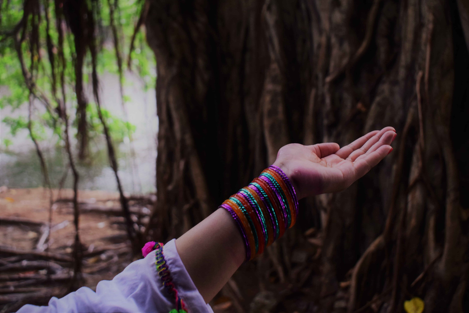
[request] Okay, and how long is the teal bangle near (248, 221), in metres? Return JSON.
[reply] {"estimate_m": 0.062}
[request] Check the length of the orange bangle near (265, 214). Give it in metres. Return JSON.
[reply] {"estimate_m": 0.067}
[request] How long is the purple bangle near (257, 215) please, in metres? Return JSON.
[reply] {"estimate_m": 0.067}
